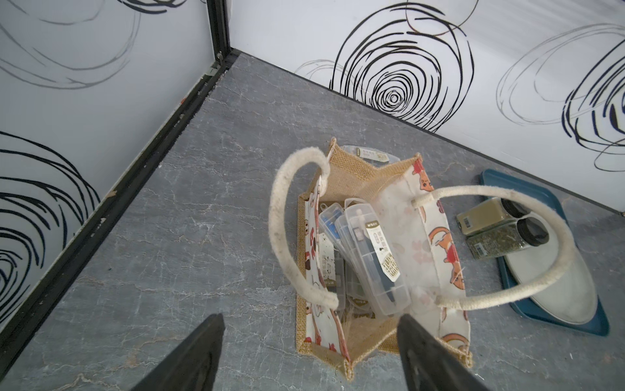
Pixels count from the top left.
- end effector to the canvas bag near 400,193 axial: 21.0 centimetres.
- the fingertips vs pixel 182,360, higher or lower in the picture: Higher.
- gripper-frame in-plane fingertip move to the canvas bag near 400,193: Right by 12.5 centimetres, down by 4.4 centimetres.
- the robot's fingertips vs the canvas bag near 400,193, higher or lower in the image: Lower.
